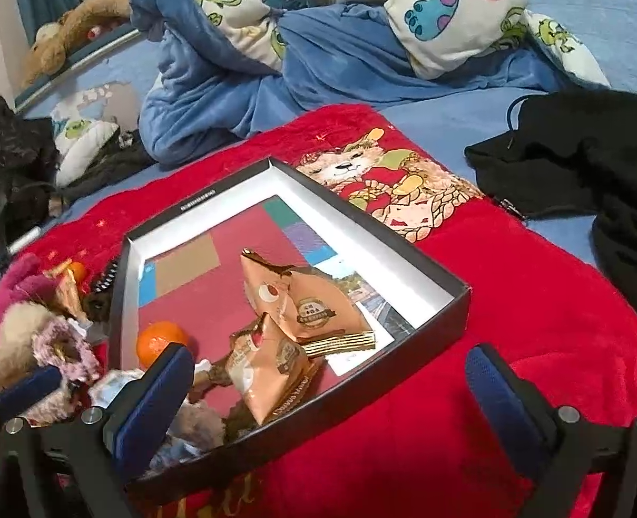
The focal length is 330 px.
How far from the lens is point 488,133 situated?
1.327 feet

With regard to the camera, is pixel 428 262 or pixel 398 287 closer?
pixel 428 262

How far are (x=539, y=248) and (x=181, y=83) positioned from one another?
0.786 meters

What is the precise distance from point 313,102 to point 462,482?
712 mm

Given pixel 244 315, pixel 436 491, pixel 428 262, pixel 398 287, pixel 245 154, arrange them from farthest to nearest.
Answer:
pixel 245 154 → pixel 244 315 → pixel 398 287 → pixel 428 262 → pixel 436 491

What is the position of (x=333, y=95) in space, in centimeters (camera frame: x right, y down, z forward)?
(3.2, -36.2, 65.8)

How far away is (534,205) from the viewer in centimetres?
24.1

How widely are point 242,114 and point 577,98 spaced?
0.671 metres

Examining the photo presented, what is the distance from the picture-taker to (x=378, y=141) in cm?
43.0

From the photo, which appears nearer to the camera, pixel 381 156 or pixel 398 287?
pixel 398 287

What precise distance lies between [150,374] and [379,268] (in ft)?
0.543

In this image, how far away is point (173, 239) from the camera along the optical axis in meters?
0.355

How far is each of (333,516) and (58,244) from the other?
0.696 m

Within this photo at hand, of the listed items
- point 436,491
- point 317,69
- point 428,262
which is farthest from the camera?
point 317,69

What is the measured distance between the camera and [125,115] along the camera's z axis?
103.5cm

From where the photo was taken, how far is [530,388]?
0.074 meters

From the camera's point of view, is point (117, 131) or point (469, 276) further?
point (117, 131)

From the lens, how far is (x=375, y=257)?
22.7 centimetres

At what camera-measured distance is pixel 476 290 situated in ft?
0.632

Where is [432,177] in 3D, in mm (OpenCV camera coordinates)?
(113, -80, 301)

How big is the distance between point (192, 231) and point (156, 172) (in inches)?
20.79

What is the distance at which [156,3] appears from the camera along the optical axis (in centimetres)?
51.5

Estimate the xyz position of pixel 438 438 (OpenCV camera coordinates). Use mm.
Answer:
(57, 87, 132)
